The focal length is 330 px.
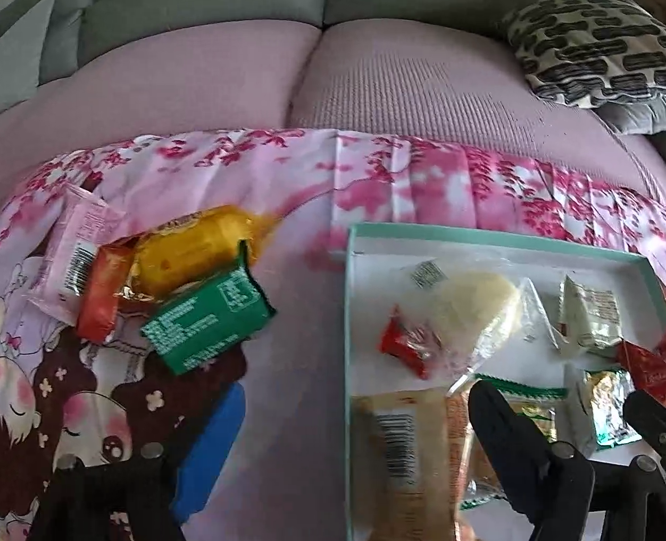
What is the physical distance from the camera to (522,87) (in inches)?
15.08

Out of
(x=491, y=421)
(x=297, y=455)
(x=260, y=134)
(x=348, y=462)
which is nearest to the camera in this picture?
(x=491, y=421)

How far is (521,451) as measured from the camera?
0.239 ft

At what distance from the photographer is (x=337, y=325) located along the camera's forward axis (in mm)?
197

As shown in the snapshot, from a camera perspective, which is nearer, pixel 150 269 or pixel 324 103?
pixel 150 269

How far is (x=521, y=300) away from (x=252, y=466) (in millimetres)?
173

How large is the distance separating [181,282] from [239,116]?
0.272m

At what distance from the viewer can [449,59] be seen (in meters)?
0.425

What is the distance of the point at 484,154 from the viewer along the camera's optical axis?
29.7cm

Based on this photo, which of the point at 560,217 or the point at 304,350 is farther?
the point at 560,217

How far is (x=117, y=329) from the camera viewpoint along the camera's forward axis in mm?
191

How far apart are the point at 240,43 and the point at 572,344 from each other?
67.1 centimetres

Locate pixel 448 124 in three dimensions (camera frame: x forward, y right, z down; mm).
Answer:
(331, 129, -169)

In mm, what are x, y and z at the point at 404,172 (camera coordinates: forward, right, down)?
(272, 61, -87)

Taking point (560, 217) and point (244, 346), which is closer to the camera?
point (244, 346)

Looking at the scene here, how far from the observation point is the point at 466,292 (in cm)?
15.6

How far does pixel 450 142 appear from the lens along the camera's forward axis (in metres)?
0.312

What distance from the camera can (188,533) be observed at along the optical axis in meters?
0.125

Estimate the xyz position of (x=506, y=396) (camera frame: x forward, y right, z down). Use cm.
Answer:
(15.4, 9.7, 6.9)

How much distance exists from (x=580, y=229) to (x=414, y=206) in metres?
0.174

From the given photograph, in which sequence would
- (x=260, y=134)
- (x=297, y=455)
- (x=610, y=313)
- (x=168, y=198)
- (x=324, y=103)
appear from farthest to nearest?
(x=324, y=103) > (x=260, y=134) > (x=168, y=198) > (x=610, y=313) > (x=297, y=455)

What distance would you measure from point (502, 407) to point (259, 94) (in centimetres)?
44.9

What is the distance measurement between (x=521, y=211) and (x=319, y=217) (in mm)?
176
